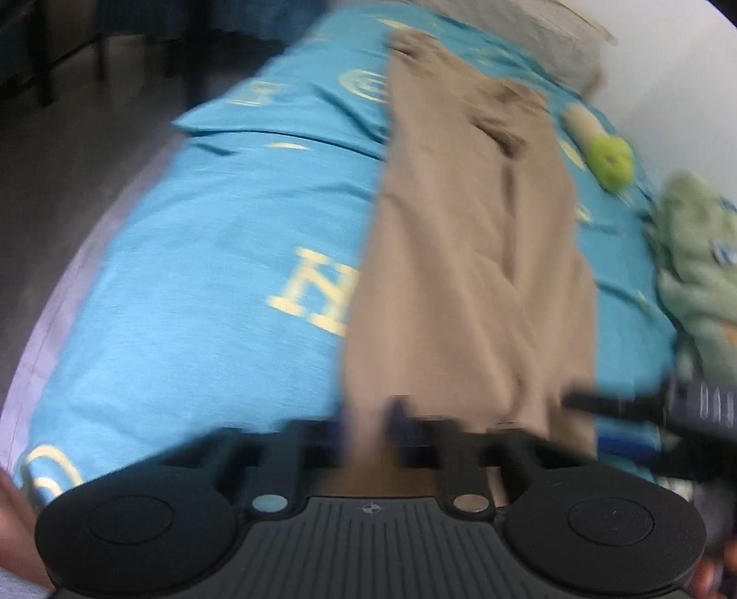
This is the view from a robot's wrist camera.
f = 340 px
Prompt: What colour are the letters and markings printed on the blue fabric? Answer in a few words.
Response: Pale yellow

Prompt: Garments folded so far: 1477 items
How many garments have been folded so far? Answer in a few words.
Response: 1477 items

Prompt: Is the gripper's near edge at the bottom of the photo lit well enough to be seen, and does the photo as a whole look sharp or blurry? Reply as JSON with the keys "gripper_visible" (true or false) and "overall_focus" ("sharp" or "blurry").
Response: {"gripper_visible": true, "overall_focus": "blurry"}

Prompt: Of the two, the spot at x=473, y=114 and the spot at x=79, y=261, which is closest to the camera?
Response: the spot at x=473, y=114

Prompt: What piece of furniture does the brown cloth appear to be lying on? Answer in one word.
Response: Bed

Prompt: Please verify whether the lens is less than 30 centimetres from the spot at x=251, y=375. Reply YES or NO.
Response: YES

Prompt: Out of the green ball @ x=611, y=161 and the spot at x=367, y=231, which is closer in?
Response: the spot at x=367, y=231

